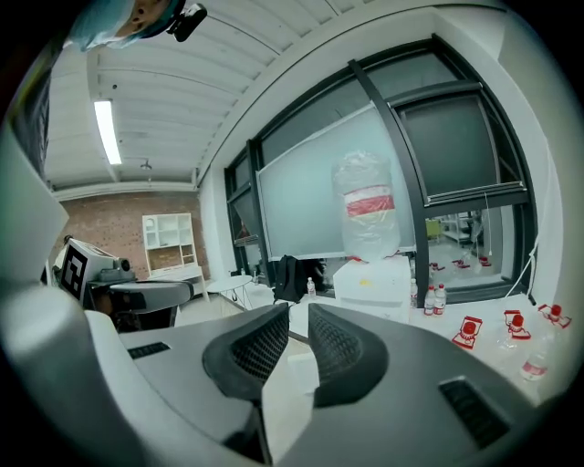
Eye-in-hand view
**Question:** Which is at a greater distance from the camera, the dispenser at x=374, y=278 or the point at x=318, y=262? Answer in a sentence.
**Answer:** In terms of distance to the camera, between the dispenser at x=374, y=278 and the point at x=318, y=262 the larger belongs to the point at x=318, y=262.

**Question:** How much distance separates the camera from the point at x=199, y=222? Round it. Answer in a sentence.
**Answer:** Along the camera's viewing axis, the point at x=199, y=222 is 3.2 metres out.

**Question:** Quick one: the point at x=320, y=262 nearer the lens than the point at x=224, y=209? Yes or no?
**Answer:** yes

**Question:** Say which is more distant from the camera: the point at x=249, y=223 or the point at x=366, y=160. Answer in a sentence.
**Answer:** Comparing the point at x=249, y=223 with the point at x=366, y=160, the object at greater depth is the point at x=249, y=223.

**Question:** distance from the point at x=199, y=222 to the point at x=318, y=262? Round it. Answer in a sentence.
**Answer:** The 3D distance between the point at x=199, y=222 and the point at x=318, y=262 comes to 3.2 metres.

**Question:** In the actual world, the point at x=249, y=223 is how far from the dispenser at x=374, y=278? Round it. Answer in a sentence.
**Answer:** The real-world distance between the point at x=249, y=223 and the dispenser at x=374, y=278 is approximately 2.2 metres.

